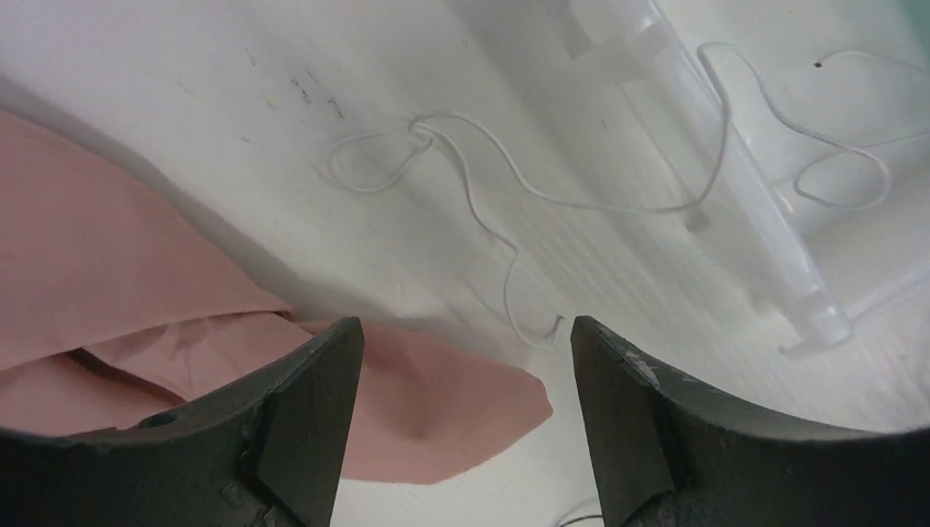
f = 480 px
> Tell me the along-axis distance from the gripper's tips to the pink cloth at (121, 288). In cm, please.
3.1 centimetres forward.
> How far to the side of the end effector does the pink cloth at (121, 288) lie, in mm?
137 millimetres left to line up with the pink cloth at (121, 288).
